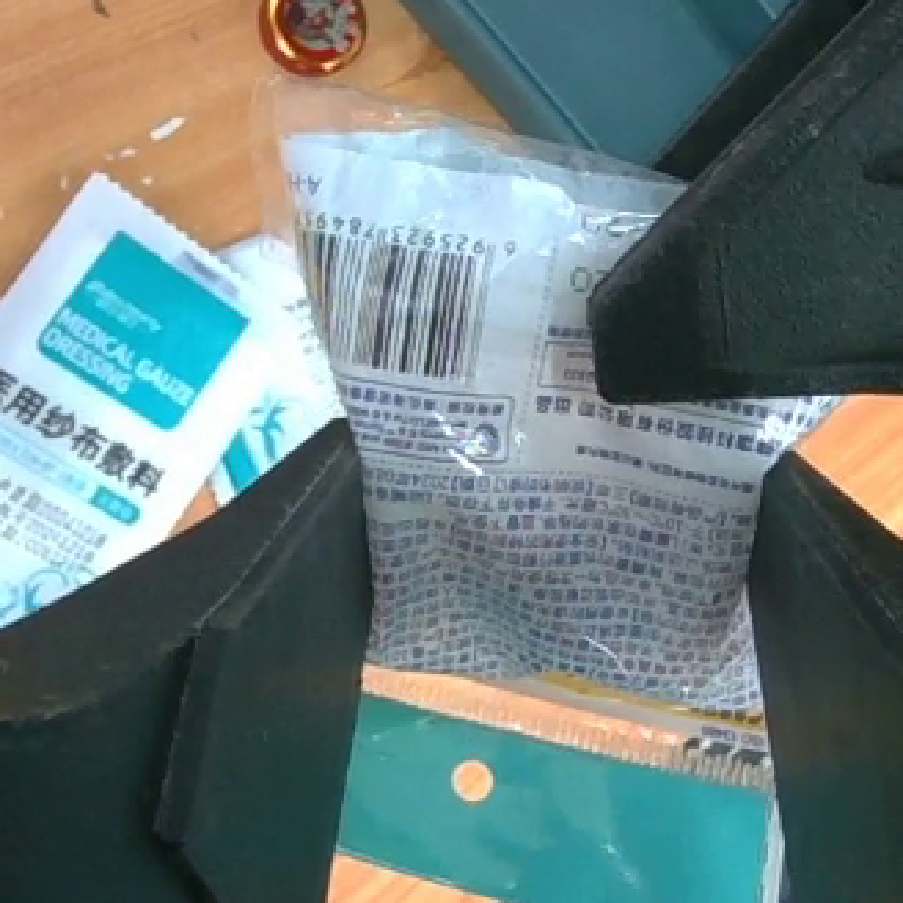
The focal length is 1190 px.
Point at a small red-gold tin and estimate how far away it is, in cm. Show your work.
Pixel: (309, 20)
Endpoints: (260, 22), (364, 22)
Size in the image = 364 - 260 = 104 px
Actual size ~ 2.5 cm
Depth = focal length * actual size / size in the image = 1190 * 2.5 / 104 = 28.6 cm
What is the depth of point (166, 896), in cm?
7.2
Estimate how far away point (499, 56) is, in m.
0.29
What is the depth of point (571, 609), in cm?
13.9
